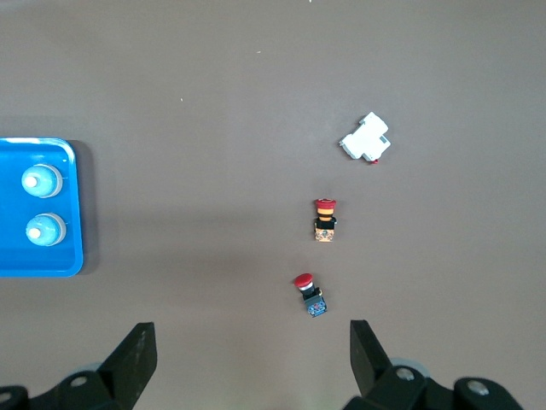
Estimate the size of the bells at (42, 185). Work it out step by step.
Physical size ≈ 6.1 cm
Opposite edges: (42, 164), (42, 197)
Apparent size = 197 - 164 = 33 px
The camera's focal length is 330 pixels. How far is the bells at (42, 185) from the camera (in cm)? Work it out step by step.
Distance = focal length * physical size / apparent size = 330 * 6.1 / 33 = 61.0 cm
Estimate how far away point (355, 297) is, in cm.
65.3
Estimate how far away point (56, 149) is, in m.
0.617
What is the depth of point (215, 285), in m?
0.656
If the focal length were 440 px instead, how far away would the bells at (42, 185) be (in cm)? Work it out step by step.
Distance = focal length * physical size / apparent size = 440 * 6.1 / 33 = 81.3 cm
